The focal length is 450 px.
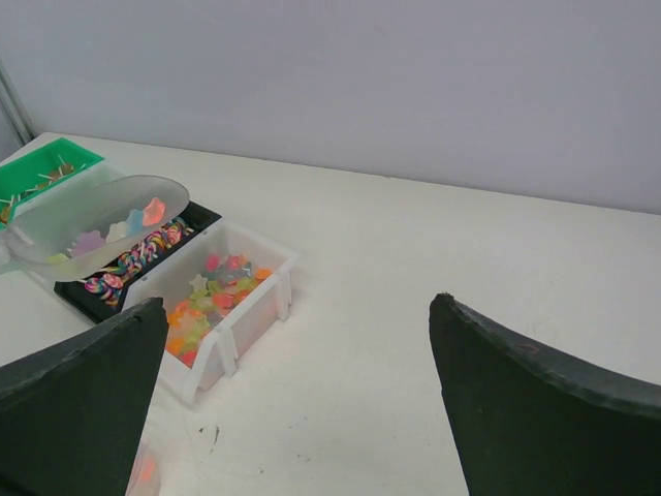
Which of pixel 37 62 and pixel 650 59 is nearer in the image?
pixel 650 59

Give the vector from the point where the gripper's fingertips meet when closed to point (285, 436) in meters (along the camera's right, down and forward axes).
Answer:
(-0.031, 0.159, 0.269)

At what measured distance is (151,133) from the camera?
2.637 ft

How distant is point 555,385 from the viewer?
3.10 inches

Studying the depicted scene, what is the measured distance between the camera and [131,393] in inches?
4.49

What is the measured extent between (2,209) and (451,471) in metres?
0.70

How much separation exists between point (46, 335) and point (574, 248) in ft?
2.21

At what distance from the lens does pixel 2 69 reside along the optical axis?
79.9 centimetres

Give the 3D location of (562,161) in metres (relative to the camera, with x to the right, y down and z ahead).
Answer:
(0.319, -0.119, 0.638)

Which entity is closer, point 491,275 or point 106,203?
point 106,203

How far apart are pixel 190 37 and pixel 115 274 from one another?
0.38 m

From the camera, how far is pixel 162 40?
0.68 meters

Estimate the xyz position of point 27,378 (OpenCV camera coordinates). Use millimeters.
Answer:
(-55, 24, 76)

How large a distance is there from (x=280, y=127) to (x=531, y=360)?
677 mm

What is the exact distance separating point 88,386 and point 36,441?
0.060ft

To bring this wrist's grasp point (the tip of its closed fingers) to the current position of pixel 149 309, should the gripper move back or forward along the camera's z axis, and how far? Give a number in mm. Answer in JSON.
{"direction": "back", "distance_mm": 19}

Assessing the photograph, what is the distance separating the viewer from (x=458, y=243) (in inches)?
24.22

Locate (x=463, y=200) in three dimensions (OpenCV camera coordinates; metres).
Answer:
(0.197, -0.070, 0.683)

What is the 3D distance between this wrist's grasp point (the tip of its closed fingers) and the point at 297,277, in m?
0.42

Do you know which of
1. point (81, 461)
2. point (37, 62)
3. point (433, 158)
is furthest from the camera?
point (37, 62)

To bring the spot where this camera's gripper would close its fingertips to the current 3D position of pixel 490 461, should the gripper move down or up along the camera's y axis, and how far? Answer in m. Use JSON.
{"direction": "down", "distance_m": 0.030}

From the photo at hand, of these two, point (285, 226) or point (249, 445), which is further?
point (285, 226)

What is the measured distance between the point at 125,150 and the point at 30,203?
0.917ft

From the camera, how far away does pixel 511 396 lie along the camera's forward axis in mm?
94

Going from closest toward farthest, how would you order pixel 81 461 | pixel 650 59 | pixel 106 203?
1. pixel 81 461
2. pixel 106 203
3. pixel 650 59

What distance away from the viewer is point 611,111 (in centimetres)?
57.7

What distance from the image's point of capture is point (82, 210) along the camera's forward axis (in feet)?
0.93
